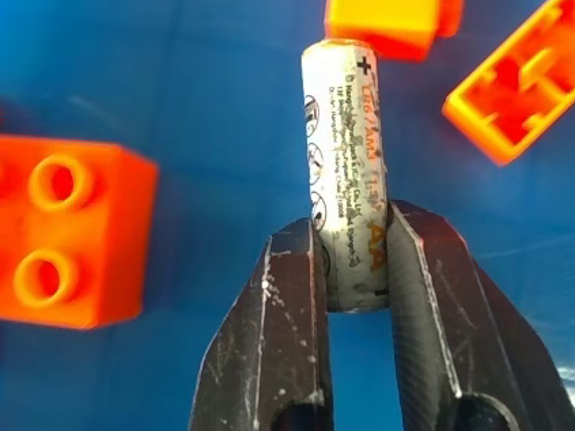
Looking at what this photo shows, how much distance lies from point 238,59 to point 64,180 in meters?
0.041

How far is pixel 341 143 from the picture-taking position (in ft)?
0.315

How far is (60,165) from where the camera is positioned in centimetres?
9.0

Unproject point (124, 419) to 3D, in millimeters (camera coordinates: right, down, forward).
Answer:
(-31, 39, 103)

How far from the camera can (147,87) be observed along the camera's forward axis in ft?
0.365

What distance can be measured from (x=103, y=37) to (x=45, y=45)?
0.013 metres

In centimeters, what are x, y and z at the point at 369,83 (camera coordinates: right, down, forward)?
(1.5, -2.4, 9.8)

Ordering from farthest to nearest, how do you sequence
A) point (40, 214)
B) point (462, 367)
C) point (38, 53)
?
1. point (38, 53)
2. point (40, 214)
3. point (462, 367)

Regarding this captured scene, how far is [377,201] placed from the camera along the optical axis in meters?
0.095

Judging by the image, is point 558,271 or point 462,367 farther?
point 558,271

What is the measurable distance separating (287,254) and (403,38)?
4.3cm

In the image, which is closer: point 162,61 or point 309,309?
point 309,309

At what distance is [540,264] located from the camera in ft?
0.317

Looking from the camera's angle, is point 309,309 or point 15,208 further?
point 15,208

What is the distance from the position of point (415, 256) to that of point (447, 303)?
0.013 metres

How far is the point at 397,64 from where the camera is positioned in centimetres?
10.3

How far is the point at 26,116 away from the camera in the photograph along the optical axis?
114 millimetres

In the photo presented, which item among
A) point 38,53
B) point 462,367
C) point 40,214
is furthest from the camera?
point 38,53

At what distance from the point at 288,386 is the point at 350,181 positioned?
0.044 m

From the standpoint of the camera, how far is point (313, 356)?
63 mm

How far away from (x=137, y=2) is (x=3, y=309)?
0.220 ft

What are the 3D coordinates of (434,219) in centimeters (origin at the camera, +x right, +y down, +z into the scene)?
(2.5, 0.1, 8.9)

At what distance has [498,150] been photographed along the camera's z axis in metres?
0.093
